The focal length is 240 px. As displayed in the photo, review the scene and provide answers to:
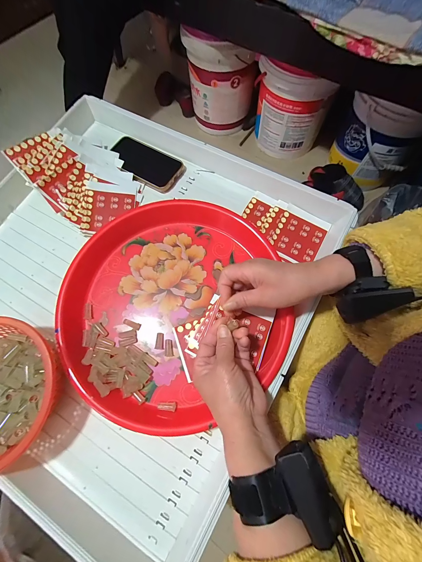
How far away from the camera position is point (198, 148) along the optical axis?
1.441ft

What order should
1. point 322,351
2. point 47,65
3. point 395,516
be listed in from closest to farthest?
point 395,516
point 322,351
point 47,65

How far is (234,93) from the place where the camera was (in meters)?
1.011

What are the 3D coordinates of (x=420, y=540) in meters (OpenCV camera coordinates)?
(0.111, 0.137, 0.126)

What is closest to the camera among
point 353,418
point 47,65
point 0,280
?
point 353,418

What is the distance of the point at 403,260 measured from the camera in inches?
9.68

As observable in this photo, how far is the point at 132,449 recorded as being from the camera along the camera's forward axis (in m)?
0.324

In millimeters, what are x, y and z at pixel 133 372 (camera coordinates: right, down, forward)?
(-110, 130, 338)

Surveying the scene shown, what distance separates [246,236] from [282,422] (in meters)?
0.270

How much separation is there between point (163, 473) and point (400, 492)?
0.272 m

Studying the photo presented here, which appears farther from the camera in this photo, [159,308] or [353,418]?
[159,308]

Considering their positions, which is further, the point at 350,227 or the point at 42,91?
the point at 42,91

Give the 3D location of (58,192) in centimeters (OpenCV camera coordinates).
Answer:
(-26.6, -15.4, 41.4)

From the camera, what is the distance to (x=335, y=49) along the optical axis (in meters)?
0.589

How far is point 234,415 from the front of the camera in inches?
9.76

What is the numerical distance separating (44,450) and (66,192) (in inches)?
15.78

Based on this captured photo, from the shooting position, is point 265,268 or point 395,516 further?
point 265,268

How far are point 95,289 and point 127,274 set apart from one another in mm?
54

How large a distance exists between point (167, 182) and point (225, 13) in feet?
2.324

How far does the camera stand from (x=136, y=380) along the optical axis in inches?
13.13

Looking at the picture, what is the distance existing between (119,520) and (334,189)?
1.081 metres

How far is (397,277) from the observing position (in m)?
0.250

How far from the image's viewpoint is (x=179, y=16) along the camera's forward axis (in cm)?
83.2
